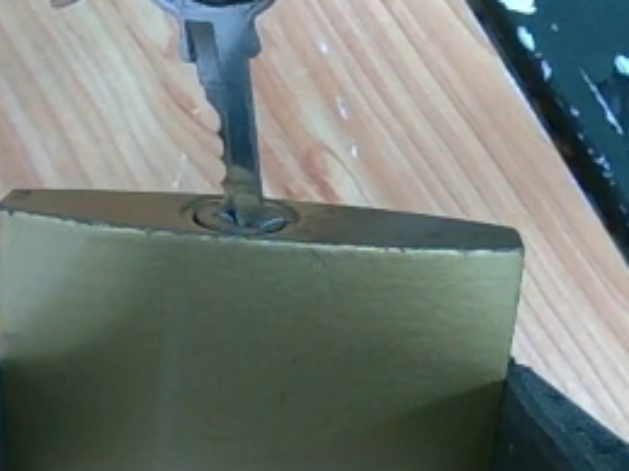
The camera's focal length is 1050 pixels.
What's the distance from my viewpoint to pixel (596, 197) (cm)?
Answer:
28.3
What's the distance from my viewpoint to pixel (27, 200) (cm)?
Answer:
13.5
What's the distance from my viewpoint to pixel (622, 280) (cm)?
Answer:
28.0
